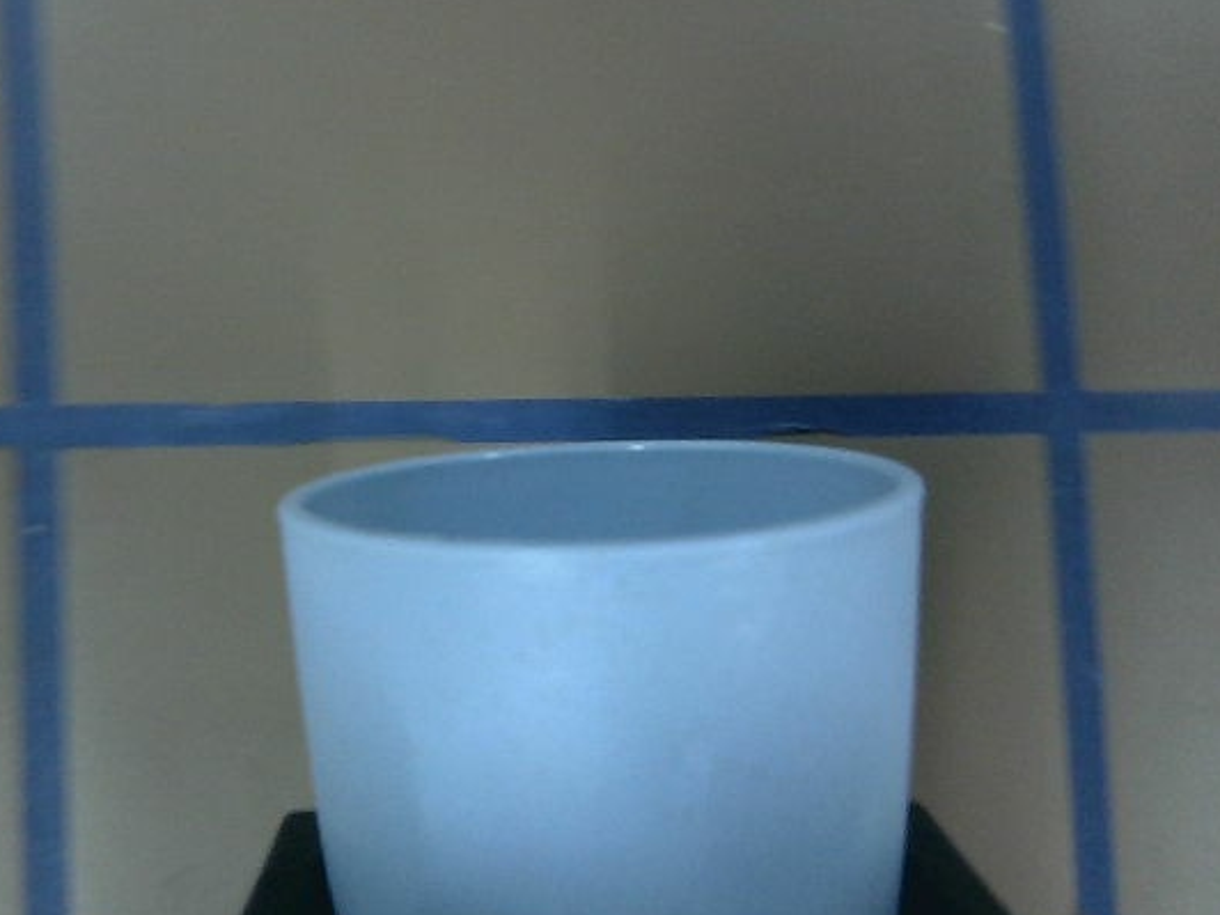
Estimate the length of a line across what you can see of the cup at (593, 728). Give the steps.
Actual span: about 8.1 cm
Endpoints: (306, 728), (913, 728)
Span in pixels = 913 - 306 = 607 px
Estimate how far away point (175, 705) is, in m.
0.237
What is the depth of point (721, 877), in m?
0.117
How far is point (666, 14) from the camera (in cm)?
25.5
